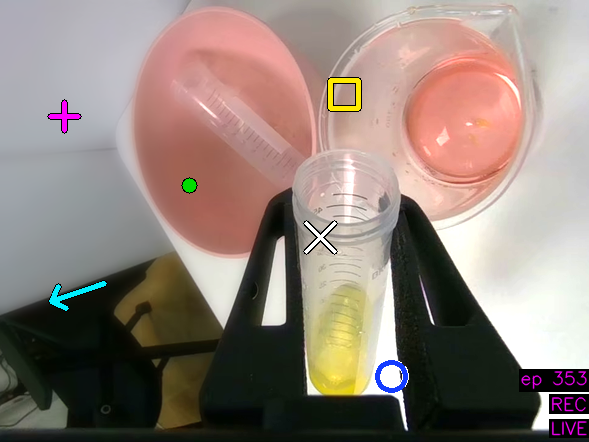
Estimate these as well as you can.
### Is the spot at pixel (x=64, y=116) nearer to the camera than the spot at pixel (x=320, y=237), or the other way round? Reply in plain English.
Between the spot at pixel (x=320, y=237) and the spot at pixel (x=64, y=116), the one closer to the camera is the spot at pixel (x=320, y=237).

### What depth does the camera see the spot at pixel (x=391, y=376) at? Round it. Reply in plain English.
The spot at pixel (x=391, y=376) lies at roughly 12 inches from the camera.

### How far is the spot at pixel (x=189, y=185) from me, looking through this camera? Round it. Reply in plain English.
Looking through the camera, the spot at pixel (x=189, y=185) is about 12 inches away.

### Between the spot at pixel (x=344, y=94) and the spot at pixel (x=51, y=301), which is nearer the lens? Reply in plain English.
Between the spot at pixel (x=51, y=301) and the spot at pixel (x=344, y=94), the one more in the foreground is the spot at pixel (x=344, y=94).

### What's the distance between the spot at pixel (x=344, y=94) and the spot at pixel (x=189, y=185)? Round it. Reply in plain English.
Between the spot at pixel (x=344, y=94) and the spot at pixel (x=189, y=185), the distance is 7 inches.

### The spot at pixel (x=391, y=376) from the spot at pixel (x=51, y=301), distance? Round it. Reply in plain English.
Going straight from the spot at pixel (x=391, y=376) to the spot at pixel (x=51, y=301) covers 36 inches.

